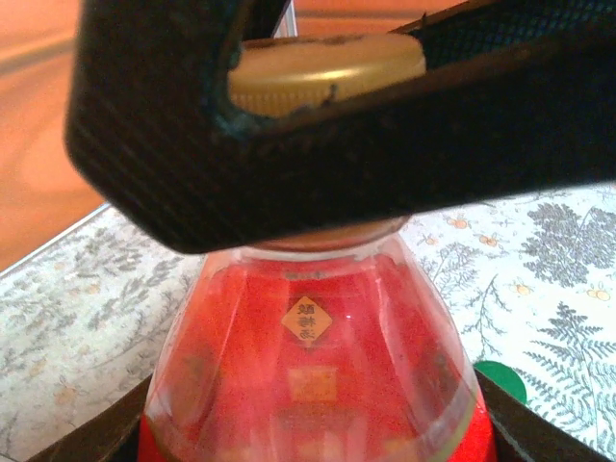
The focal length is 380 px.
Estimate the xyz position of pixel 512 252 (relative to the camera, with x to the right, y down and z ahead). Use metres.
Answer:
(0.192, 0.021, 0.352)

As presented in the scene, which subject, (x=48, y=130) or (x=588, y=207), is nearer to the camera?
(x=588, y=207)

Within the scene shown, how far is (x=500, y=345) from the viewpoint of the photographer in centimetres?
28.4

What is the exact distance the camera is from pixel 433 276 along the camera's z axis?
13.46 inches

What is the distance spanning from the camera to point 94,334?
0.338m

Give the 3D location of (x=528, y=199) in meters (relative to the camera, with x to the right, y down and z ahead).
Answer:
(0.240, -0.033, 0.407)

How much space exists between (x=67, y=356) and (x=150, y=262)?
0.117 m

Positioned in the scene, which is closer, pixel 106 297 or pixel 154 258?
pixel 106 297

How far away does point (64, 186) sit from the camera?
488mm

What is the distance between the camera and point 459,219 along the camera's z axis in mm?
395

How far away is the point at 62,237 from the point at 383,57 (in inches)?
20.18

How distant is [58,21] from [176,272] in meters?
0.330

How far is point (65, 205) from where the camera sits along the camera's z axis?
1.617 feet

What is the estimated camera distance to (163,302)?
357 mm

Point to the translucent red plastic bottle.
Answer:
(308, 385)

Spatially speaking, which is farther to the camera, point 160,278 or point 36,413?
point 160,278

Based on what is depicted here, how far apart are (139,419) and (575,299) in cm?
34.5

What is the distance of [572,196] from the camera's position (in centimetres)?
40.2
